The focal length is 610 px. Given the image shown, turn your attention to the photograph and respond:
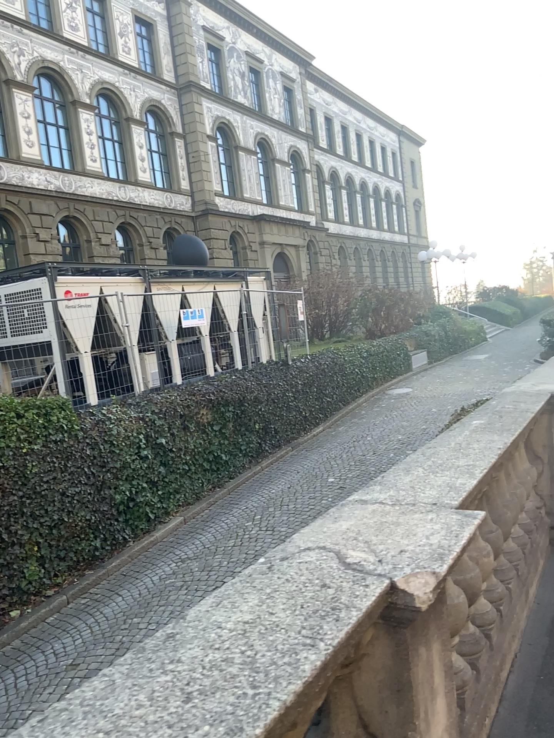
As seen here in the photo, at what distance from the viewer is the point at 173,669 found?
3.18ft

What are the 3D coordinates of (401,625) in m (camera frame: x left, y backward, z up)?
(-0.29, -1.41, -0.61)

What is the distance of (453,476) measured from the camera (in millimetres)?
2053

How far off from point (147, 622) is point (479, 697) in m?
1.67

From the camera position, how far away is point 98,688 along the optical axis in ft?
3.12

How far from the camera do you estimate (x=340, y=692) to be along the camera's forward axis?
4.87ft

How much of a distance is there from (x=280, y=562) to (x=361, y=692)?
0.41 m

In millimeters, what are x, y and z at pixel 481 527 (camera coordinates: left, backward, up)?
(-971, -2877, -785)

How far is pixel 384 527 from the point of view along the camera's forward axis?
1.57 metres

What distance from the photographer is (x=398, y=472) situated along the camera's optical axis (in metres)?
2.10

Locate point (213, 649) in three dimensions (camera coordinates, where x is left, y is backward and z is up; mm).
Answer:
(104, -1021, -481)

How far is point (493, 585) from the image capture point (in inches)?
113

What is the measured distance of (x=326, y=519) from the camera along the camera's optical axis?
1.67 metres

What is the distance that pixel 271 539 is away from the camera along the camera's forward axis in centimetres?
156
